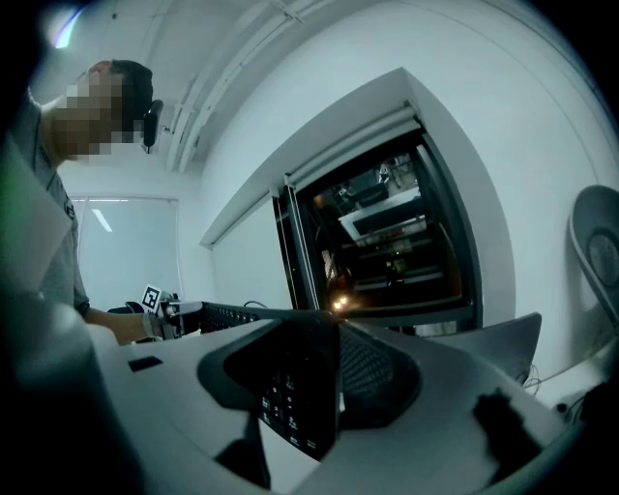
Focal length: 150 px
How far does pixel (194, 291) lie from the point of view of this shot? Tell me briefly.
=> Pixel (194, 291) appears at a camera distance of 1330 mm.
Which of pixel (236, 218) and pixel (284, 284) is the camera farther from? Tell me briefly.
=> As for pixel (236, 218) and pixel (284, 284), the farther away is pixel (236, 218).
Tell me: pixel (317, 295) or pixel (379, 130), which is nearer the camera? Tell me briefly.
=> From the camera's viewpoint, the closer of pixel (317, 295) and pixel (379, 130) is pixel (379, 130).
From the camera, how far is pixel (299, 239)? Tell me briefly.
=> Pixel (299, 239) is at a depth of 815 mm.
